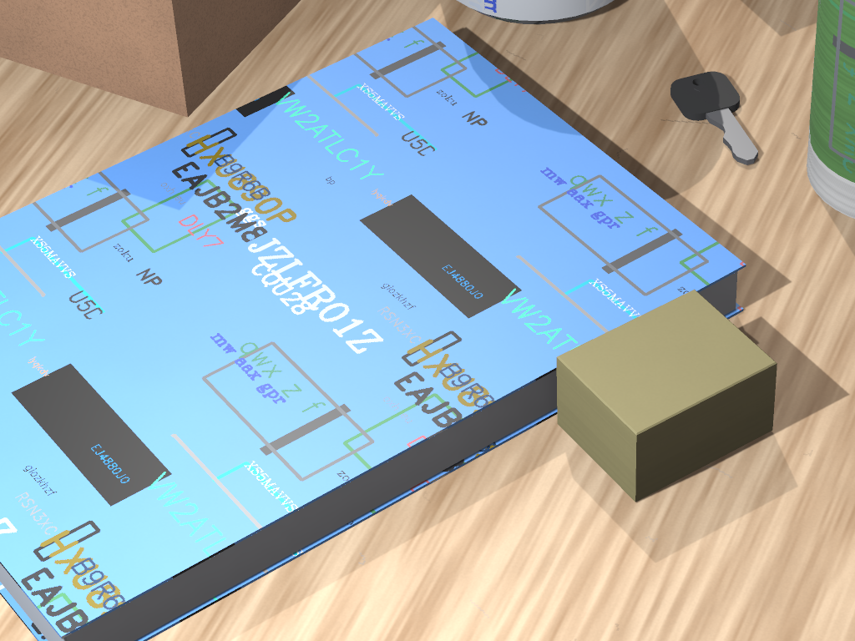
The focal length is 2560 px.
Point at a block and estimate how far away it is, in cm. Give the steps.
Position in the image: (665, 394)
Edges: (575, 440), (756, 345)
Span in the image = √((756 - 575)² + (440 - 345)²) = 204 px
Physical span ≈ 6.1 cm
Depth = focal length · physical span / span in the image = 2560 · 6.1 / 204 = 76.5 cm
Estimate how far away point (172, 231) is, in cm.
82.3
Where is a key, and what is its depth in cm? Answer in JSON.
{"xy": [715, 108], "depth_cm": 88.3}
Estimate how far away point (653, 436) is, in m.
0.739
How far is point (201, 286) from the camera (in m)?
0.802
